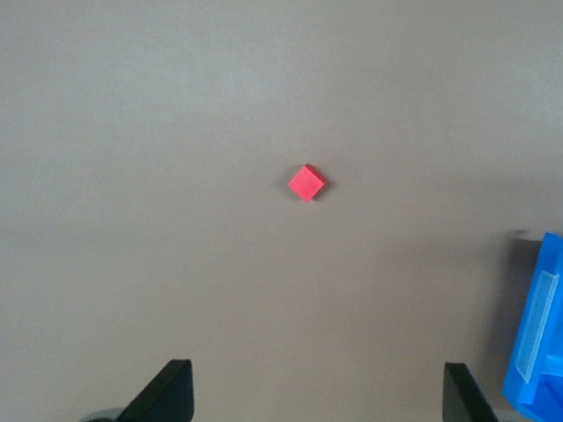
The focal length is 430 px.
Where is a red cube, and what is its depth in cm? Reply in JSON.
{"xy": [307, 184], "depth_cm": 55.1}
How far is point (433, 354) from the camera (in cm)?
63.0
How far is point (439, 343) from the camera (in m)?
0.626
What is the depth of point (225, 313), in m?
0.633
